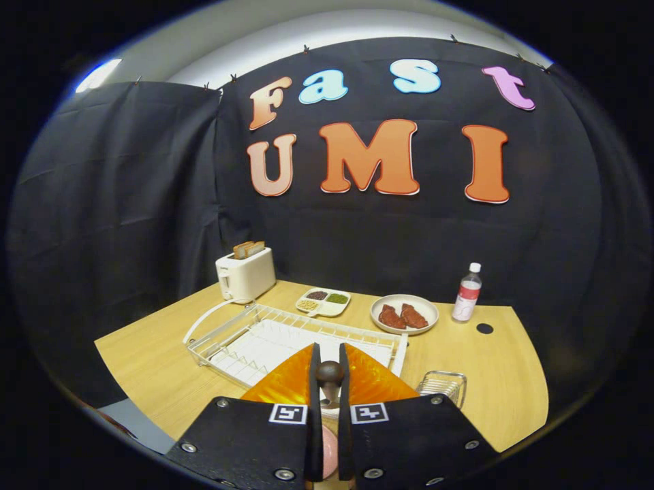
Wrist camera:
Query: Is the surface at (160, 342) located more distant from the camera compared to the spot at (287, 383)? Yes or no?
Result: yes
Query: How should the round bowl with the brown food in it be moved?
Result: Keep it level and hold it by the rim so the food doesn't slide out.
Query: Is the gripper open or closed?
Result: The gripper looks nearly closed, with only a narrow gap between its fingers.
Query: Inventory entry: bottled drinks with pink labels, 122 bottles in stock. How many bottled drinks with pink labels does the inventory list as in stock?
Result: The inventory lists 122 bottles in stock.
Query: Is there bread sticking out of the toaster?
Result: Yes, there is.
